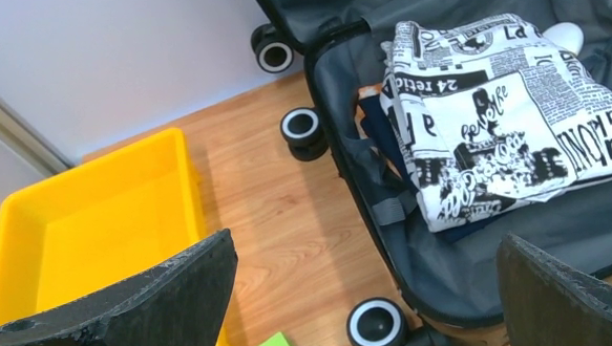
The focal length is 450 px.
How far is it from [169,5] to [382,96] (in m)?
0.32

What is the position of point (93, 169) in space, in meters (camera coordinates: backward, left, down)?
(-0.640, 0.275, -0.004)

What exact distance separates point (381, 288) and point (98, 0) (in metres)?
0.50

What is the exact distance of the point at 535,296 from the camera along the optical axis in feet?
0.35

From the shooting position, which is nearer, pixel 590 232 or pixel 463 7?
pixel 590 232

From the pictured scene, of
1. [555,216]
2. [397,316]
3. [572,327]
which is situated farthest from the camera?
[555,216]

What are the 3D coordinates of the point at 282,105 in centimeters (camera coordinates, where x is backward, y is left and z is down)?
(-69.1, 3.1, -10.0)

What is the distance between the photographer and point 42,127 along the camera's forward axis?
0.73 meters

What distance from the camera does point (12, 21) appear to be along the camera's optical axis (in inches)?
24.35

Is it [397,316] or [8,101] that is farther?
[8,101]

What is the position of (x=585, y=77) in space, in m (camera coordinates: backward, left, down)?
(-0.420, -0.278, -0.097)

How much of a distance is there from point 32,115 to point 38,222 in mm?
162

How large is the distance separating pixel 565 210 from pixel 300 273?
28.7 centimetres

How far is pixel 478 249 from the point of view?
430mm

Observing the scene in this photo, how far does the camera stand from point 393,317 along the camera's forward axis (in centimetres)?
38.5

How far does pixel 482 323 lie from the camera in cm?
30.1

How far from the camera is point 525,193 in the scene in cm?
37.4

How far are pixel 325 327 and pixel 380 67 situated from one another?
330 millimetres

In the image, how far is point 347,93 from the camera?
577 mm

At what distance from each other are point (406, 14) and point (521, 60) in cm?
15.9

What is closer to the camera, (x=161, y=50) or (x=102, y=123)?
(x=161, y=50)

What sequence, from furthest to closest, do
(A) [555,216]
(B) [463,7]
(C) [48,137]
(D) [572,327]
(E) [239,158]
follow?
(C) [48,137]
(E) [239,158]
(B) [463,7]
(A) [555,216]
(D) [572,327]

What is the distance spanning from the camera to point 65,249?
2.082ft
